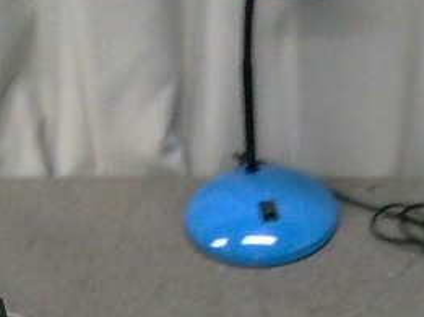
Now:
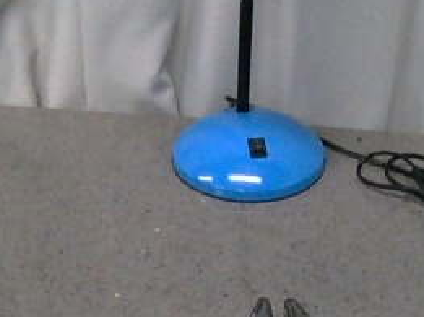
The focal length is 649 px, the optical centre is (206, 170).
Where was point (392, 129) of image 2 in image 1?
[404, 174]
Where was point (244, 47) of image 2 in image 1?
[248, 109]
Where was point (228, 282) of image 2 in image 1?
out of view
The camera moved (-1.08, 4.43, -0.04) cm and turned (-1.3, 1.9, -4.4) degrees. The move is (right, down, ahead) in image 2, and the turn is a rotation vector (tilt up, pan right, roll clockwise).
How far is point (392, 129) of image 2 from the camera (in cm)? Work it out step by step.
In image 1: (404, 174)
Lens distortion: small
Without the rotation = (404, 174) rotated by (1.3, -1.9, 4.4) degrees = (380, 174)
Parallax in y = 174 − 129 = 45 px
Pixels from centre = 174 − 170 = 4 px
Depth = (focal length × move down − pixels from centre × move ahead) ÷ parallax = (649 × 4.43 − 4 × (-0.04)) ÷ 45 = (2875.07 − (-0.16)) ÷ 45 = 2875.23 ÷ 45 = 63.9 cm
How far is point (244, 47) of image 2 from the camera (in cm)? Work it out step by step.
In image 1: (248, 109)
Lens distortion: small
Without the rotation = (248, 109) rotated by (1.3, -1.9, 4.4) degrees = (232, 97)
Parallax in y = 97 − 47 = 50 px
Pixels from centre = 97 − 170 = -73 px
Depth = (focal length × move down − pixels from centre × move ahead) ÷ parallax = (649 × 4.43 − (-73) × (-0.04)) ÷ 50 = (2875.07 − 2.92) ÷ 50 = 2872.15 ÷ 50 = 57.4 cm
